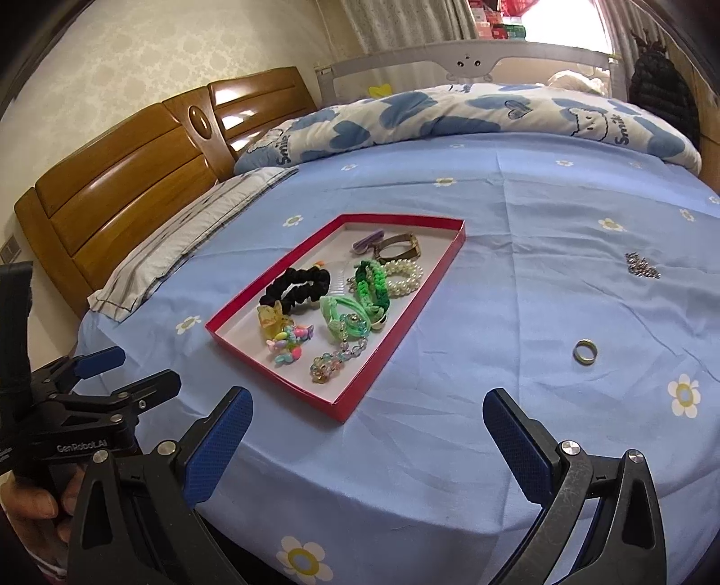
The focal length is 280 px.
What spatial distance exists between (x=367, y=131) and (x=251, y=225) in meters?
0.553

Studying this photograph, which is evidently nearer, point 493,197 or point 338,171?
point 493,197

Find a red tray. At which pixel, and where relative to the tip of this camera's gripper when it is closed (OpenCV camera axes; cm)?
(270, 376), offset (-8.3, 2.1, 9.3)

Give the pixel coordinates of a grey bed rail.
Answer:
[468,59]

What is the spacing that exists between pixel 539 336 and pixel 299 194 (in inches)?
25.54

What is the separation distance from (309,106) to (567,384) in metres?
1.945

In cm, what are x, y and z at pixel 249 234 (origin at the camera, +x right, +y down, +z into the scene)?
(-25.7, -16.4, 55.9)

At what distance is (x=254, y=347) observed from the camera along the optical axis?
285 mm

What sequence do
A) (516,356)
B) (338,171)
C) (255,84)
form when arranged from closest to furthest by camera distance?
(516,356), (338,171), (255,84)

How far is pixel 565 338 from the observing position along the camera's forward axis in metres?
0.197

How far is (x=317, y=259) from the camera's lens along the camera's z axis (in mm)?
398

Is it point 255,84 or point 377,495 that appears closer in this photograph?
point 377,495

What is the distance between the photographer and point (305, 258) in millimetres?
400

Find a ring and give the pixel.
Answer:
(586,351)

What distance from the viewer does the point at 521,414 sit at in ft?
0.272

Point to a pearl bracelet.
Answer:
(411, 279)

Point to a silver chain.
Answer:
[642,266]

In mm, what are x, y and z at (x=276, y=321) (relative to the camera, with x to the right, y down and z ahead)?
(-93, 13, 280)

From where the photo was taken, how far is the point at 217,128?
944 mm

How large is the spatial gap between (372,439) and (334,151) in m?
0.979

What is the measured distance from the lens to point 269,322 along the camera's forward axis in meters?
0.273

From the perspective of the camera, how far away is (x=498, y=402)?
0.094m
